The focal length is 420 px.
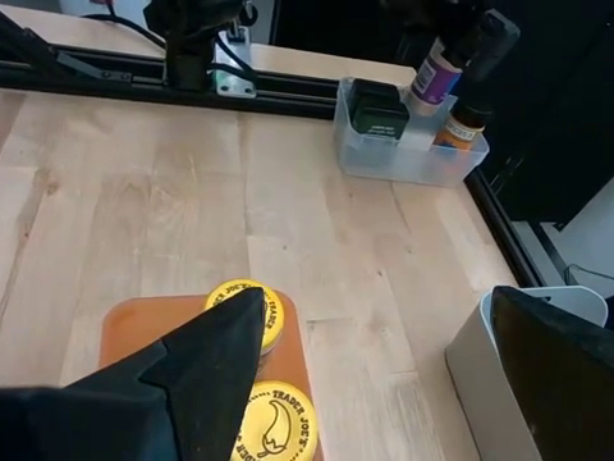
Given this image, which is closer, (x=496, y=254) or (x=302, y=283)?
(x=302, y=283)

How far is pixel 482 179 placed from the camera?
53.3 cm

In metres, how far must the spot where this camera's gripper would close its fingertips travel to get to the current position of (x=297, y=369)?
0.18

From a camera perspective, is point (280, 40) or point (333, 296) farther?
point (280, 40)

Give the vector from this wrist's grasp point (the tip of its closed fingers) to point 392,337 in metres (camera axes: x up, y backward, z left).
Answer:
(-0.081, -0.274, -0.061)

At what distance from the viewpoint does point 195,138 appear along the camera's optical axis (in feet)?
1.65

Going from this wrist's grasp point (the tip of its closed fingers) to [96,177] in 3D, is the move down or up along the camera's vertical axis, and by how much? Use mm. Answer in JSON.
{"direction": "up", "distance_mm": 73}

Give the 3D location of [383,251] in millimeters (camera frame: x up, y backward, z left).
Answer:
(-23, -448, -83)

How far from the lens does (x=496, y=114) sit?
134.6 centimetres

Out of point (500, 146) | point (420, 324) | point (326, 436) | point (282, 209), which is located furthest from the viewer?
point (500, 146)

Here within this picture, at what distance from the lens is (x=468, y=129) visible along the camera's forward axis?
18.91 inches

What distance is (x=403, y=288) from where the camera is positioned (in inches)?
16.57

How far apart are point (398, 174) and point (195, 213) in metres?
0.25

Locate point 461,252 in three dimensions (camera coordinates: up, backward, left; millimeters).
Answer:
(-26, -469, -179)

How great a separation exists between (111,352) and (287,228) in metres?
0.22

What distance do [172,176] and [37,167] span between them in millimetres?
124

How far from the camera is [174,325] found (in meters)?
0.28

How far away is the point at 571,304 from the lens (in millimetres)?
363

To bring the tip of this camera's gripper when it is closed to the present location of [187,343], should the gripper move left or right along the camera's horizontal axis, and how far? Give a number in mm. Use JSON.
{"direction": "left", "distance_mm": 40}

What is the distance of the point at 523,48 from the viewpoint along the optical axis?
45.92 inches

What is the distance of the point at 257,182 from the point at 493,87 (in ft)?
3.56

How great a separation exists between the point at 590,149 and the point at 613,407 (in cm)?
180.6

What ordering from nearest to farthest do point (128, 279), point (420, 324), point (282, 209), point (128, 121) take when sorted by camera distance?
point (128, 279)
point (420, 324)
point (282, 209)
point (128, 121)

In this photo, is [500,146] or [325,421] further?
[500,146]

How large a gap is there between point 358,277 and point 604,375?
0.36 m

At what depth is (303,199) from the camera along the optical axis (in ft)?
1.56

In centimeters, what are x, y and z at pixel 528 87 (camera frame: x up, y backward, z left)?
(45.7, -127.3, -71.1)
